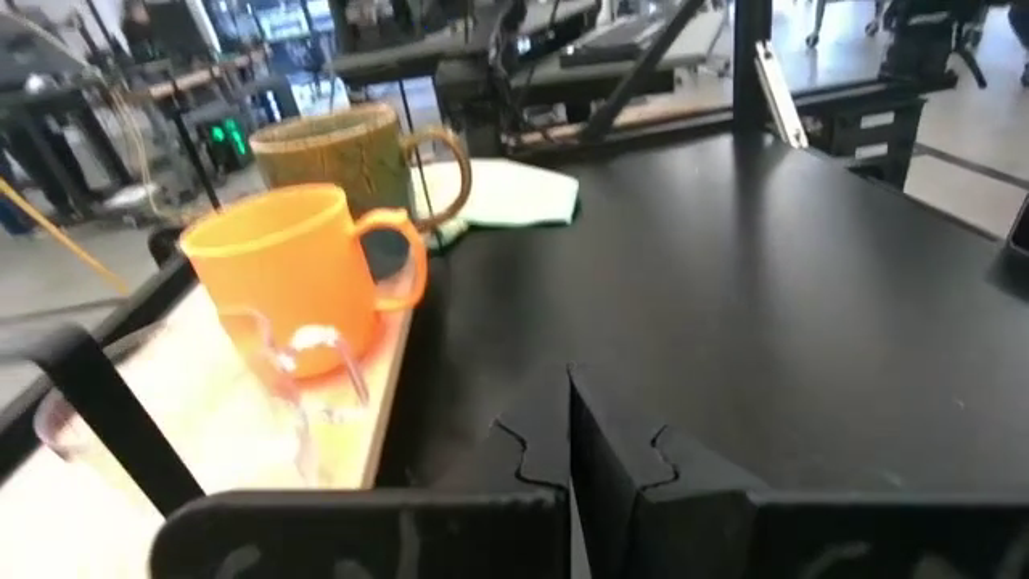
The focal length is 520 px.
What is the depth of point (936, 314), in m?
0.313
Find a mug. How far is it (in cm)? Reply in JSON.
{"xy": [344, 147], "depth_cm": 32.6}
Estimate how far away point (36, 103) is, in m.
3.306
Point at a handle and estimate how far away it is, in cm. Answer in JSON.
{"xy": [434, 134], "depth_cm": 35.9}
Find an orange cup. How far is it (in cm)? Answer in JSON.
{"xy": [274, 251], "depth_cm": 24.4}
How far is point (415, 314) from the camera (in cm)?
42.1
